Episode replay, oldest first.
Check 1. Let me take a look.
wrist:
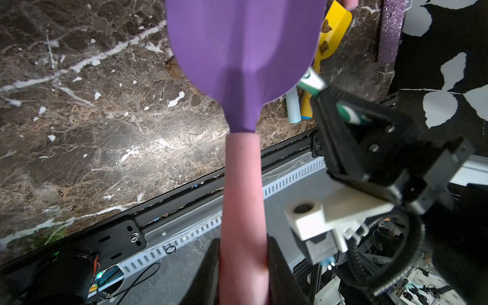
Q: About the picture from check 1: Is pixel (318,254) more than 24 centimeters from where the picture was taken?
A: nope
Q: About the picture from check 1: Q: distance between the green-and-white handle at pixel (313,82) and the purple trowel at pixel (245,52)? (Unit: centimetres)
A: 8.4
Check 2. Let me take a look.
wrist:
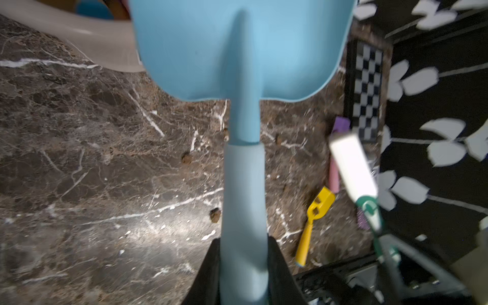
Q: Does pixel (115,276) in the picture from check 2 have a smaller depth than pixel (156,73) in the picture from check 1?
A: nope
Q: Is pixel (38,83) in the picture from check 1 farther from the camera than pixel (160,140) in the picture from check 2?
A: nope
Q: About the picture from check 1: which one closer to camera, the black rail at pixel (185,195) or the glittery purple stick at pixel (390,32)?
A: black rail
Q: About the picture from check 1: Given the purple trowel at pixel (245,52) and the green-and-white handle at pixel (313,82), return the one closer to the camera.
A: purple trowel
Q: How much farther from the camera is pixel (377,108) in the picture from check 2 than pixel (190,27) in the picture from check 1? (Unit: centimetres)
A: 47.2
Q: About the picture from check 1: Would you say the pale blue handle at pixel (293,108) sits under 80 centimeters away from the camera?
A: yep
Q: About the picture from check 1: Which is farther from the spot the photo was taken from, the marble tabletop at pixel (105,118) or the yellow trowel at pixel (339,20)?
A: yellow trowel
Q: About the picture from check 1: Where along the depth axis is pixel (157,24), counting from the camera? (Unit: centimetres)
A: 21.7
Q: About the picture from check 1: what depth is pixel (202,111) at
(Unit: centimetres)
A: 28.0
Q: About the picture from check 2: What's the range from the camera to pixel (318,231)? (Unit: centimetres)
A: 50.8
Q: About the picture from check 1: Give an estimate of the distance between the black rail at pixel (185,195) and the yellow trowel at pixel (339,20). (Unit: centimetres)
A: 43.1
